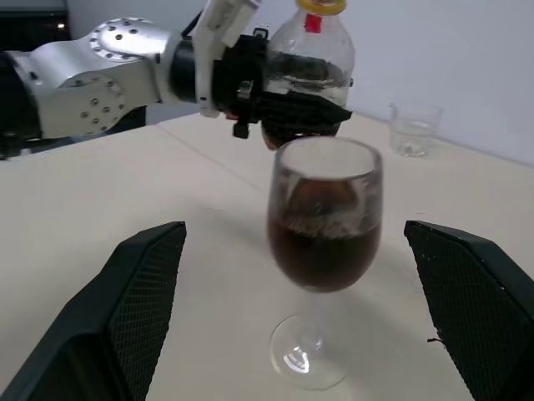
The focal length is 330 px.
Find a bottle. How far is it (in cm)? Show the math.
Position in the image: (310, 52)
Opposite edges: (272, 39), (355, 55)
Size in pixels = √((355 - 272)² + (55 - 39)²) = 85 px
Real size ≈ 6.2 cm
Depth = focal length · real size / size in pixels = 330 · 6.2 / 85 = 24.1 cm
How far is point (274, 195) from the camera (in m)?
0.185
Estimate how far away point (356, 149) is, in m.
0.188
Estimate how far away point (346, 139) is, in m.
0.197
